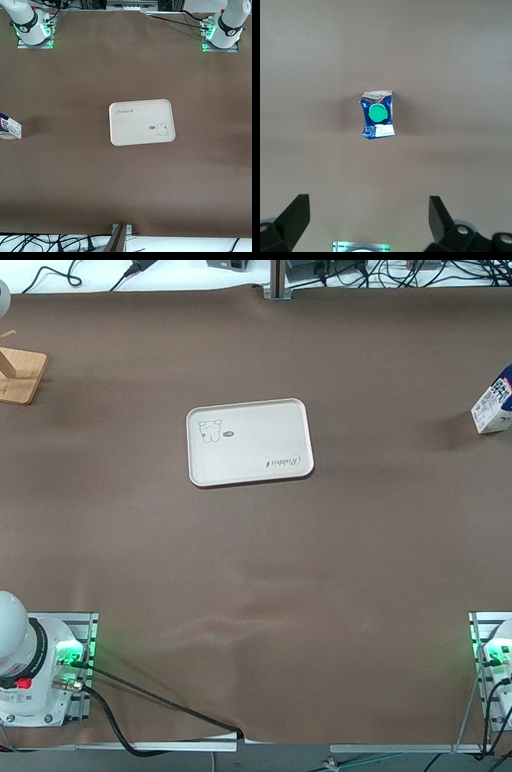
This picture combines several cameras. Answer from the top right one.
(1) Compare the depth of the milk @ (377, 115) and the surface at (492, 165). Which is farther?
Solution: The surface at (492, 165).
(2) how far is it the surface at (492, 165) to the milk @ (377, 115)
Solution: 0.439 m.
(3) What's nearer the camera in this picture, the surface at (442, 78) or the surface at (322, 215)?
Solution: The surface at (442, 78).
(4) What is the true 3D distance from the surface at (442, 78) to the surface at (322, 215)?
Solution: 0.566 m.
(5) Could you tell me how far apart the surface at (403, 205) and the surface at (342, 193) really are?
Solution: 0.196 m.
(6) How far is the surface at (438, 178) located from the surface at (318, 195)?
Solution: 0.380 m.
